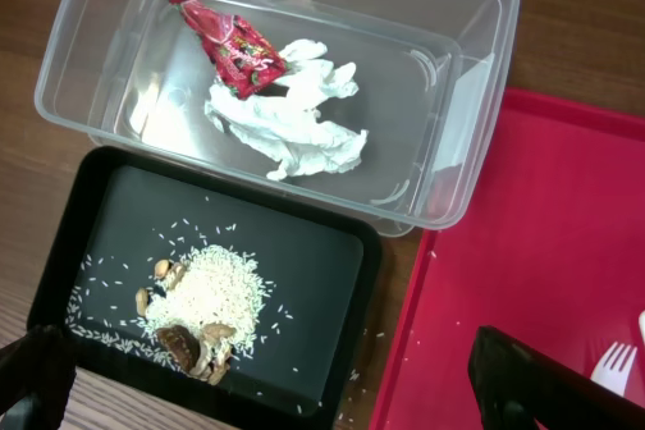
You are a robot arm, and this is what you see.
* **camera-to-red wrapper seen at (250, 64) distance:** 0.362 m
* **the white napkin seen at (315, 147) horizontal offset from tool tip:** 0.036 m to the right
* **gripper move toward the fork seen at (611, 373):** 0.275 m to the right / 0.200 m down / 0.168 m forward
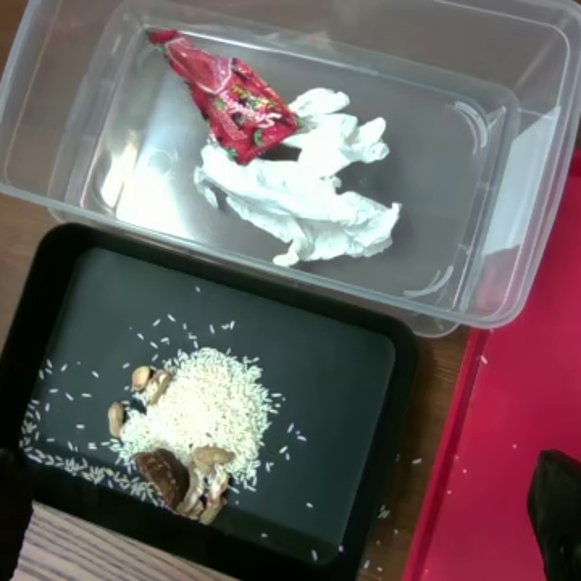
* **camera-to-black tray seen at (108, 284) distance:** 0.393 m
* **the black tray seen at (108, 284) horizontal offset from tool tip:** 0.128 m to the left
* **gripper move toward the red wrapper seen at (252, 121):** 0.019 m to the left / 0.018 m up / 0.306 m forward
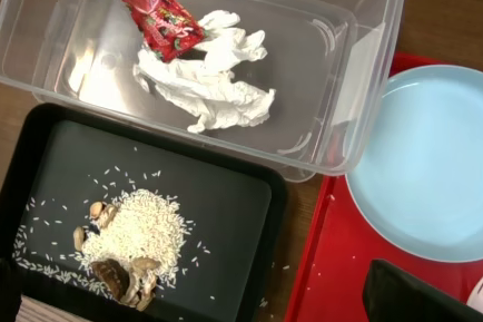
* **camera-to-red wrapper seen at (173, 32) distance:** 0.362 m
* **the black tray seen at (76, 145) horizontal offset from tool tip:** 0.126 m to the left
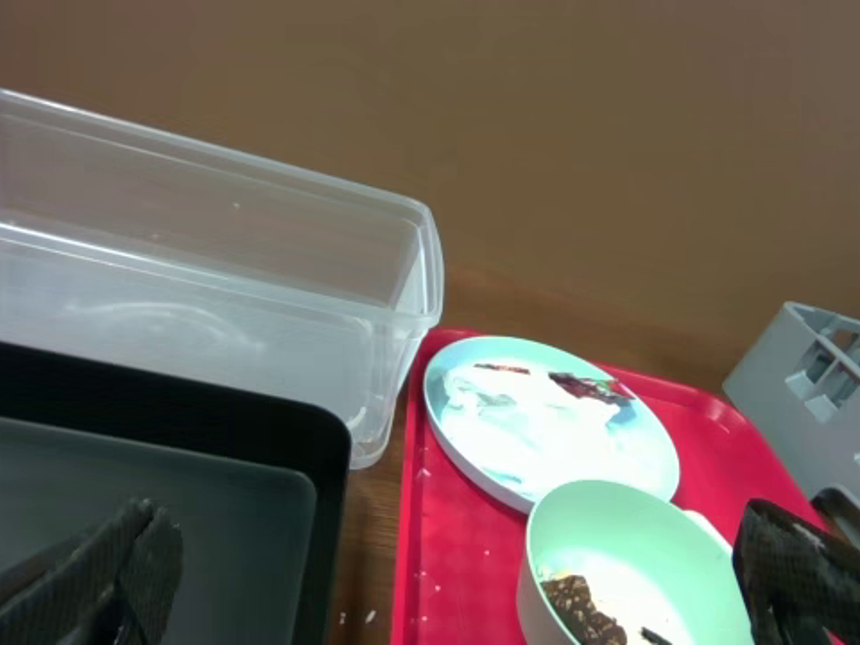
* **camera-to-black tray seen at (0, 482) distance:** 0.260 m
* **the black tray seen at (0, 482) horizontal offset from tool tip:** 0.206 m to the left
